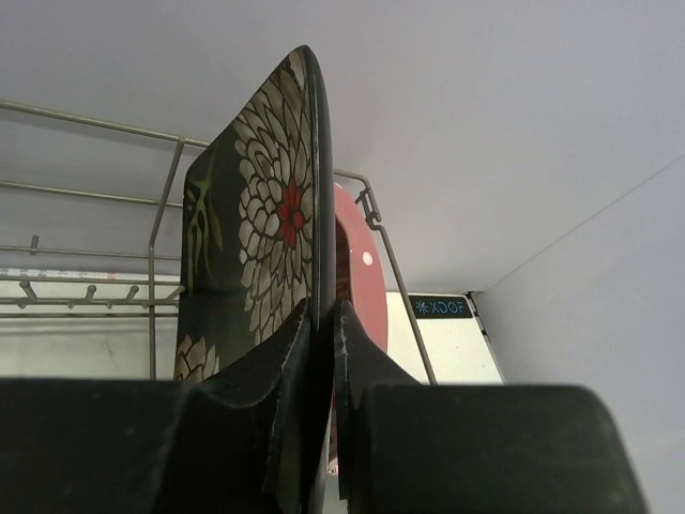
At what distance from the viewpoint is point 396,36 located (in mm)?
249

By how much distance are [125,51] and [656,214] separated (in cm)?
51.7

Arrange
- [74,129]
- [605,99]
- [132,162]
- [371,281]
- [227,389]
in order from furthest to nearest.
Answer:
1. [605,99]
2. [132,162]
3. [74,129]
4. [371,281]
5. [227,389]

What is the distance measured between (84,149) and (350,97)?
0.577ft

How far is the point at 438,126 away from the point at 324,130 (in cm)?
20.6

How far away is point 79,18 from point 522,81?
27.8 cm

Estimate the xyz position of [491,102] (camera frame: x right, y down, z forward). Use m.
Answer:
(0.112, -0.121, 0.314)

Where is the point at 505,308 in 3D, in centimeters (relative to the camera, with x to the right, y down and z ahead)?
(23.5, 6.6, 60.3)

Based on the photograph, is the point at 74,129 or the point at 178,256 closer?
the point at 74,129

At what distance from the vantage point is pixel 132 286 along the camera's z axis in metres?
0.36

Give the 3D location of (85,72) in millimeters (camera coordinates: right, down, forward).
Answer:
(-139, -103, 224)

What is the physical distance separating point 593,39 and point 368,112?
0.16m

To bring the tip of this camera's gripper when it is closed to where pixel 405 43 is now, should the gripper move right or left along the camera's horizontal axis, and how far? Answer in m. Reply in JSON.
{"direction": "right", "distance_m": 0.044}

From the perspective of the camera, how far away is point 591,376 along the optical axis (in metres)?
0.50

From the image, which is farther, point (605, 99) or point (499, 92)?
point (605, 99)

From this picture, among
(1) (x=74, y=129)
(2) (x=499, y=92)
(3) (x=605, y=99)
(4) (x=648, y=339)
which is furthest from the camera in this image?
(4) (x=648, y=339)

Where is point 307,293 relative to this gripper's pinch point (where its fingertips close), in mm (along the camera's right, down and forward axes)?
(-6, -6, 1)

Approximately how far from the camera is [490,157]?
0.37 metres

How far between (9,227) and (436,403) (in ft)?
1.20

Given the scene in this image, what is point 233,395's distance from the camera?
67mm

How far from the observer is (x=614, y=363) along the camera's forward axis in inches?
18.81

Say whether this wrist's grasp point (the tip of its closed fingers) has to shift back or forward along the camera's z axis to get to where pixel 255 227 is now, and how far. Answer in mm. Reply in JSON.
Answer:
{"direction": "forward", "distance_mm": 51}

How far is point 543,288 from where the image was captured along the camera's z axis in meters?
0.56

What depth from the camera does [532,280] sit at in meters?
0.57

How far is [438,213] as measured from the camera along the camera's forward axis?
1.401ft

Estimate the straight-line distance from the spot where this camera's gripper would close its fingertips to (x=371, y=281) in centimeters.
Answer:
5.4

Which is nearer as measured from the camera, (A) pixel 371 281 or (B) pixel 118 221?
(A) pixel 371 281
